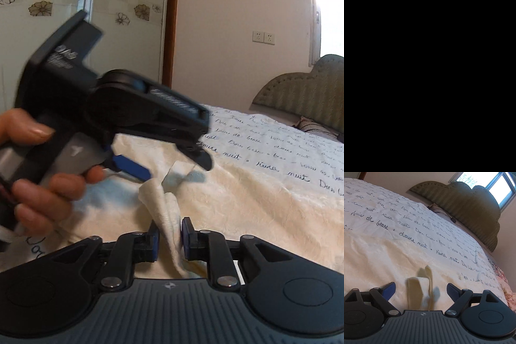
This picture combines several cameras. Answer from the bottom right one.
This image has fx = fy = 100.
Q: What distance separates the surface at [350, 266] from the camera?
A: About 10 centimeters
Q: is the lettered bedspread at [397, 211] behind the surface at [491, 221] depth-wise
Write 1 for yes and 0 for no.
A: 0
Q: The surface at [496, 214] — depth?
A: About 138 centimeters
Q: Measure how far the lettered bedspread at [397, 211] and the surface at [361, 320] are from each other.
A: About 37 centimeters
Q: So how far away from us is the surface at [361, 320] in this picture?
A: About 4 centimeters
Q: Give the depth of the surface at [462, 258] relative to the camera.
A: About 40 centimeters
